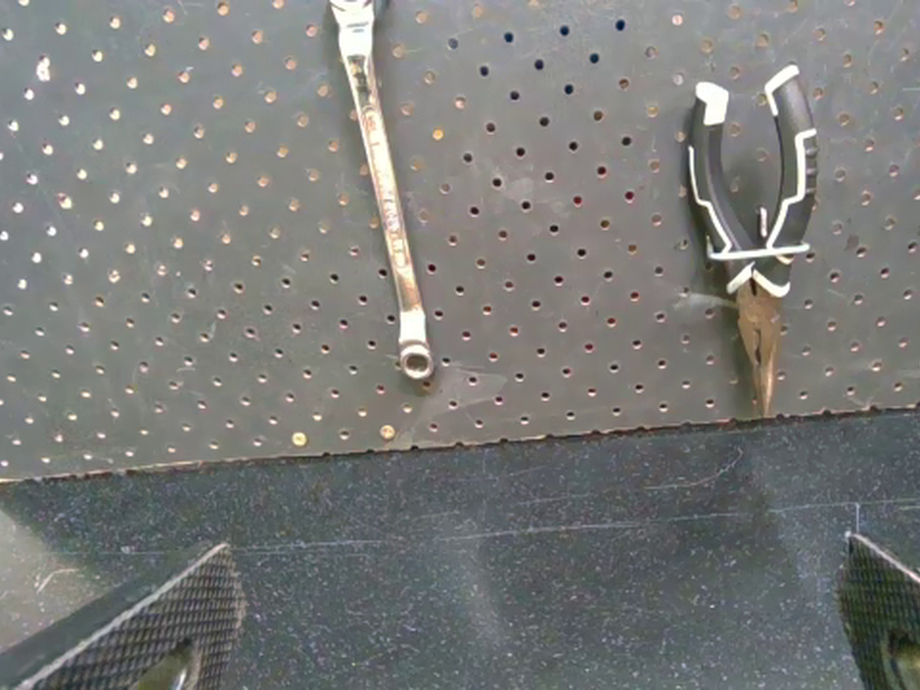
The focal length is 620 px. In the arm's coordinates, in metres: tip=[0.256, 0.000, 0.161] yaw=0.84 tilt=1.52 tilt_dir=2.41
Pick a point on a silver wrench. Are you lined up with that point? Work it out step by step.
Silver wrench: pixel (351, 35)
Going straight down, the gripper lands: below the picture
Error right in the picture ≈ -0.084 m
Error up in the picture ≈ 0.228 m
Picture right, in the arm's axes = (cos(yaw), sin(yaw)) = (cos(0.84), sin(0.84)) = (0.667, 0.745)
Picture up, in the arm's axes = (-sin(yaw), cos(yaw)) = (-0.745, 0.667)
Move = error right × picture right + error up × picture up = -0.084 × (0.667, 0.745) + 0.228 × (-0.745, 0.667) = (-0.226, 0.089) m
Target = tip + move = (0.256, 0.000) + (-0.226, 0.089) = (0.030, 0.089) m
Length of the move = √((-0.226)² + 0.089²) = 0.243 m
Lined up (within 0.02 m)? 0.243 ≥ 0.02, so no
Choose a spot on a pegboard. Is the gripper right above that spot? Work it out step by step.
Pegboard: pixel (160, 299)
Going straight down, the gripper lands: below the picture
Error right in the picture ≈ -0.215 m
Error up in the picture ≈ 0.223 m
Picture right, in the arm's axes = (cos(yaw), sin(yaw)) = (cos(0.84), sin(0.84)) = (0.667, 0.745)
Picture up, in the arm's axes = (-sin(yaw), cos(yaw)) = (-0.745, 0.667)
Move = error right × picture right + error up × picture up = -0.215 × (0.667, 0.745) + 0.223 × (-0.745, 0.667) = (-0.310, -0.011) m
Target = tip + move = (0.256, 0.000) + (-0.310, -0.011) = (-0.054, -0.011) m
Length of the move = √((-0.310)² + (-0.011)²) = 0.310 m
Lined up (within 0.02 m)? 0.310 ≥ 0.02, so no
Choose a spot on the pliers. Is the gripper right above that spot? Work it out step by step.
Pliers: pixel (759, 280)
Going straight down, the gripper lands: below the picture
Error right in the picture ≈ 0.096 m
Error up in the picture ≈ 0.212 m
Picture right, in the arm's axes = (cos(yaw), sin(yaw)) = (cos(0.84), sin(0.84)) = (0.667, 0.745)
Picture up, in the arm's axes = (-sin(yaw), cos(yaw)) = (-0.745, 0.667)
Move = error right × picture right + error up × picture up = 0.096 × (0.667, 0.745) + 0.212 × (-0.745, 0.667) = (-0.094, 0.213) m
Target = tip + move = (0.256, 0.000) + (-0.094, 0.213) = (0.162, 0.213) m
Length of the move = √((-0.094)² + 0.213²) = 0.233 m
Lined up (within 0.02 m)? 0.233 ≥ 0.02, so no
